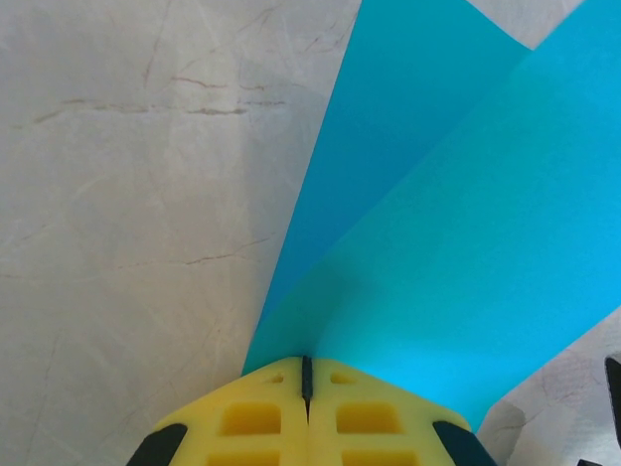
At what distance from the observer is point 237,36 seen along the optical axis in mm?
66

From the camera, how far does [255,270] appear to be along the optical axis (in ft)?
0.264

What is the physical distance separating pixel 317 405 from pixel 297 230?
0.034 m

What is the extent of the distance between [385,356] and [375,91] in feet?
0.215

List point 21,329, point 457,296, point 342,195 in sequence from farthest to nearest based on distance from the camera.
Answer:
point 457,296 → point 342,195 → point 21,329

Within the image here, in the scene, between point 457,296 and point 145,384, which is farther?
point 457,296

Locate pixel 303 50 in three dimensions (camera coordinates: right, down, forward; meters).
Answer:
(-0.001, -0.034, 0.072)

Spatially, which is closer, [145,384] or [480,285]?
[145,384]

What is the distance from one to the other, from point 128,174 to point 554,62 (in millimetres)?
106

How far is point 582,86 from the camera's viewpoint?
0.106 m

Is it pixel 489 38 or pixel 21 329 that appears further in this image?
pixel 489 38

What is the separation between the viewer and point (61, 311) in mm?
64

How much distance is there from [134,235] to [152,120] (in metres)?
0.020

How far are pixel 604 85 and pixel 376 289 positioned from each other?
87mm

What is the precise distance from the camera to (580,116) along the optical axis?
0.356ft

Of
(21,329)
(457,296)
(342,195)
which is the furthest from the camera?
(457,296)

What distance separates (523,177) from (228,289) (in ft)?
0.275

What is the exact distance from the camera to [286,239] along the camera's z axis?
8.2 centimetres

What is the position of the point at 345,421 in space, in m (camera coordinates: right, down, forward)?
(0.006, 0.034, 0.069)

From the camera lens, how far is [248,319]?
8.3cm

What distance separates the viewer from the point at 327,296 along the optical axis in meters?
0.089

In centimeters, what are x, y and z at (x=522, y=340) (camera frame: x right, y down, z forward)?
(7.2, 3.7, 13.3)

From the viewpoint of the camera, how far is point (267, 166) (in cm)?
7.5
